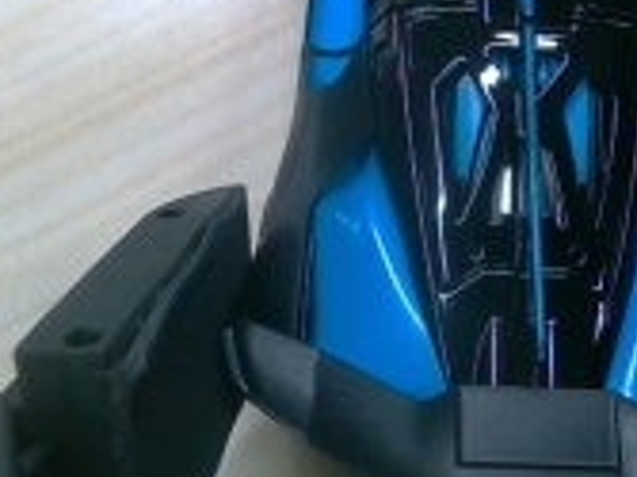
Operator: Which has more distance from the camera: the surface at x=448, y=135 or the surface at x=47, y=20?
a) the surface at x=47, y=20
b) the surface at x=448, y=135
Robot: a
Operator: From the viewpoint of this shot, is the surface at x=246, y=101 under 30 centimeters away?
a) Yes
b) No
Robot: a
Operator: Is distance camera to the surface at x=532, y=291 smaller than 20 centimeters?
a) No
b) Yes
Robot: b
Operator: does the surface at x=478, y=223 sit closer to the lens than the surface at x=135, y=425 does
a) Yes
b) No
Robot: b
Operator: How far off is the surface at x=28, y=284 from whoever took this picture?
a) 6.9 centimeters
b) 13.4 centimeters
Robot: b
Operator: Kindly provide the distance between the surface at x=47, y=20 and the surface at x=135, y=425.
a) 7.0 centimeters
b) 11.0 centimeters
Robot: b
